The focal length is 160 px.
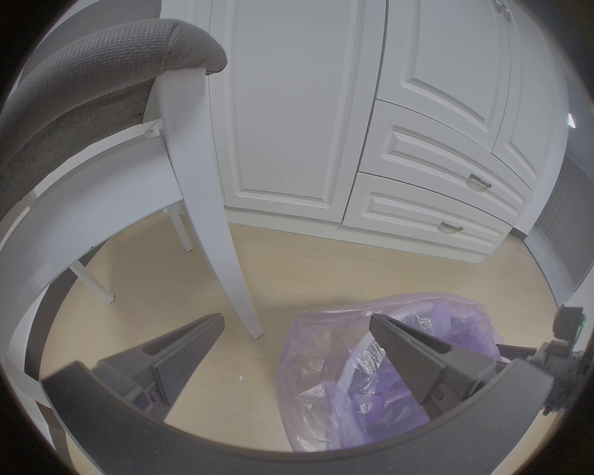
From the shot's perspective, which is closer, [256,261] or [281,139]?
[281,139]

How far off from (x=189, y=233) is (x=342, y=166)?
58.7 cm

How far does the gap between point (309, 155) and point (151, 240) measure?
655 mm

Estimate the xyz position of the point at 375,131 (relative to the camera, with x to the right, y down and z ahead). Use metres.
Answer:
(0.186, -0.250, 0.309)

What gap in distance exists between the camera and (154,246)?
1.570 feet

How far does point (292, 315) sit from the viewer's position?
36.9cm

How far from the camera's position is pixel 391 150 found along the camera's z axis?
331 millimetres

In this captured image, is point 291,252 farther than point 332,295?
Yes

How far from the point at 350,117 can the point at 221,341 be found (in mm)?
591

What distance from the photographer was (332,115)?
0.31m

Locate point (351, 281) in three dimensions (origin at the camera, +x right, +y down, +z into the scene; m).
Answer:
(0.163, 0.130, 0.451)

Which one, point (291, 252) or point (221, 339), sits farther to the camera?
point (291, 252)

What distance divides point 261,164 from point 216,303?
0.39m

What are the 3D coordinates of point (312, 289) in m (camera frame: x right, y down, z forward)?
(0.043, 0.143, 0.426)

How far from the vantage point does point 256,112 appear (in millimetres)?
323

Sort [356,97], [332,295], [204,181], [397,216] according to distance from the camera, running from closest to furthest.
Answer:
[204,181] < [356,97] < [332,295] < [397,216]

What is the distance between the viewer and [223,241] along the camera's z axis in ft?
0.42

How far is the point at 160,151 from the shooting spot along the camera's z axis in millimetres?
64

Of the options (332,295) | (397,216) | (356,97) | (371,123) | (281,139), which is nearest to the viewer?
(356,97)

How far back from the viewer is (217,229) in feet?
0.38

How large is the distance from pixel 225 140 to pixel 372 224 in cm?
51.2

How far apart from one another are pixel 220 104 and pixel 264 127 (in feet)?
0.46

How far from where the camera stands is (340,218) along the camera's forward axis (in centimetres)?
50.0
